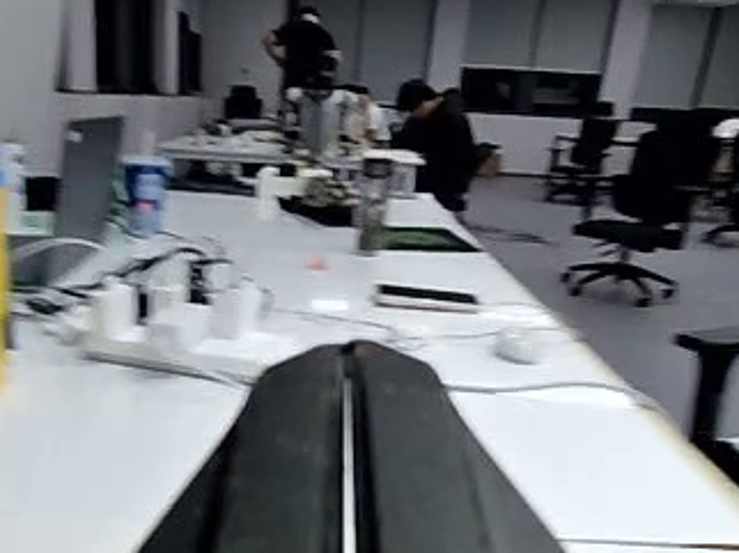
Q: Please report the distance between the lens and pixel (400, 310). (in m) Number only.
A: 1.020
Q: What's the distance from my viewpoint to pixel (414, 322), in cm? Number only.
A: 95.9
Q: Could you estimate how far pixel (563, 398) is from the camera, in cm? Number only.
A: 73.8
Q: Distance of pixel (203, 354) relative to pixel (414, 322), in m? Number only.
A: 0.347
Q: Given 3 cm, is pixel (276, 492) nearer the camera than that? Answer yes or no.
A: No
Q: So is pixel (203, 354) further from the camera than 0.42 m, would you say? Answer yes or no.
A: Yes
